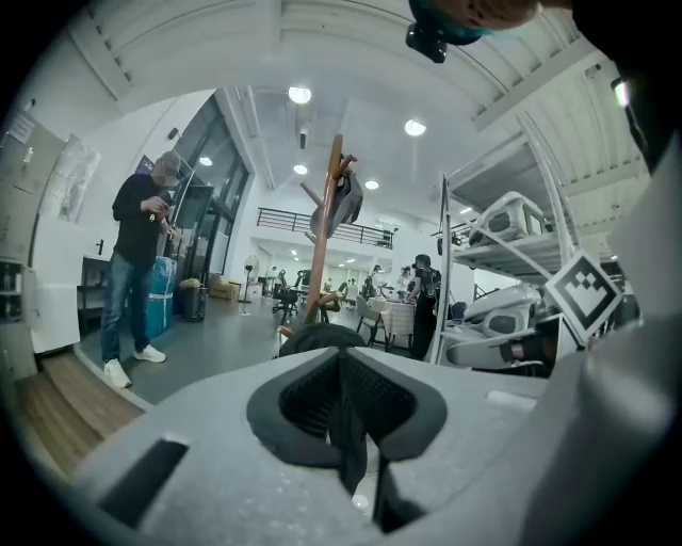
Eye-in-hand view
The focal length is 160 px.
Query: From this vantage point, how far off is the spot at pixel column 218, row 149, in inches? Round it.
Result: Around 120 inches.
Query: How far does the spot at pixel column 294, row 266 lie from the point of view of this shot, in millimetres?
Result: Around 6659 millimetres.
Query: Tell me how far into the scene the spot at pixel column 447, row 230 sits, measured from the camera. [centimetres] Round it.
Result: Around 81 centimetres.
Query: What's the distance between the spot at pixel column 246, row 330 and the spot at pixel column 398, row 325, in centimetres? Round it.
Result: Around 227 centimetres.
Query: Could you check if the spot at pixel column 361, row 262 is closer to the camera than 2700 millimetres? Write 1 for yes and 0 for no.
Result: 0
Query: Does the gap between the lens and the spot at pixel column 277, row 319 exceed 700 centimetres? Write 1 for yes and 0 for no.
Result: 0
